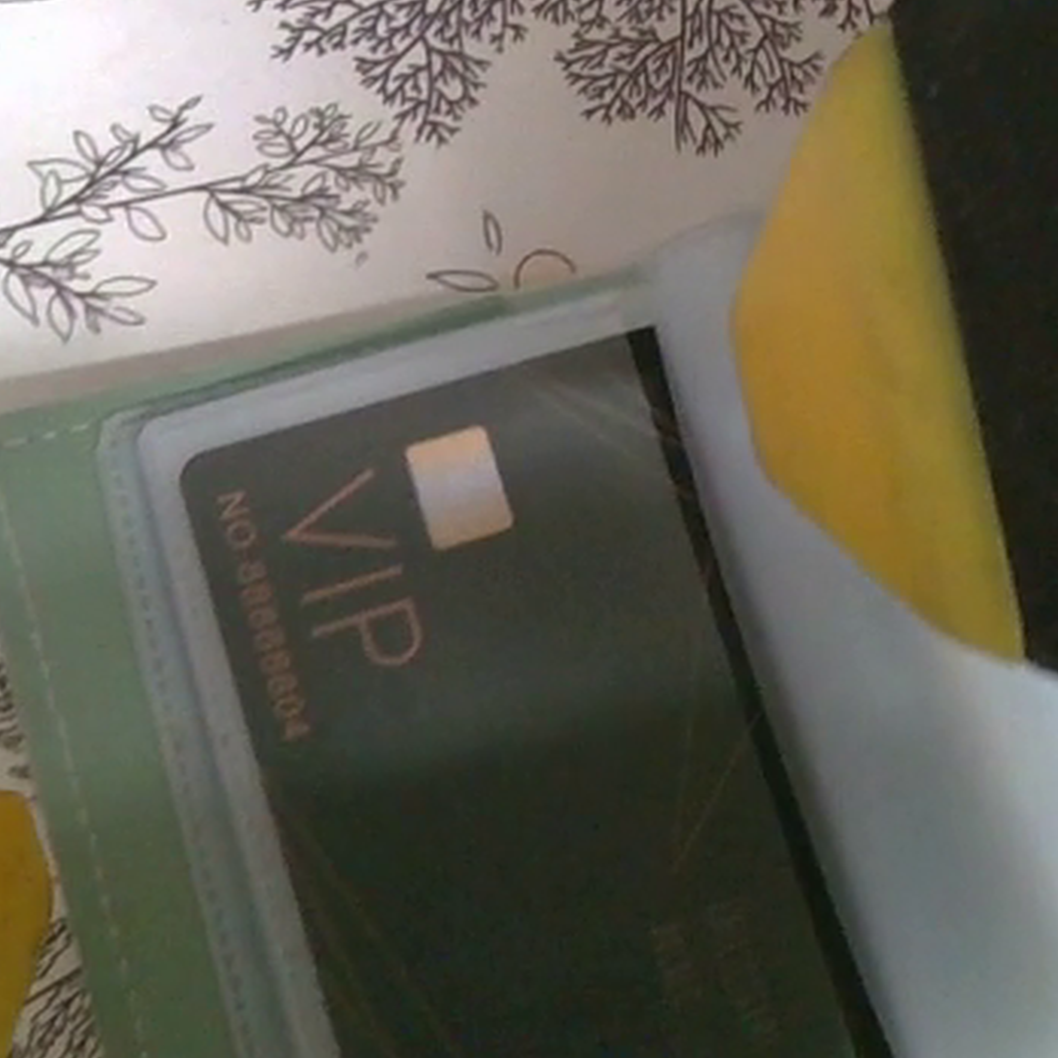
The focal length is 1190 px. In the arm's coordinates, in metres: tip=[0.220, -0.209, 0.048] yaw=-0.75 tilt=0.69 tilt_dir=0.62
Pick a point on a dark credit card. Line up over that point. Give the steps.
Dark credit card: at (573, 931)
Going straight down, the gripper lands at: (585, 801)
Gap right in the picture ≈ -0.001 m
Gap up in the picture ≈ -0.012 m
Picture right, in the arm's axes = (cos(yaw), sin(yaw)) = (cos(-0.75), sin(-0.75)) = (0.732, -0.682)
Picture up, in the arm's axes = (-sin(yaw), cos(yaw)) = (0.682, 0.732)
Move = gap right × picture right + gap up × picture up = -0.001 × (0.732, -0.682) + (-0.012) × (0.682, 0.732) = (-0.009, -0.008) m
Target = tip + move = (0.220, -0.209) + (-0.009, -0.008) = (0.211, -0.217) m
Length of the move = √((-0.009)² + (-0.008)²) = 0.012 m
Lined up already (within 0.02 m)? 0.012 < 0.02, so yes
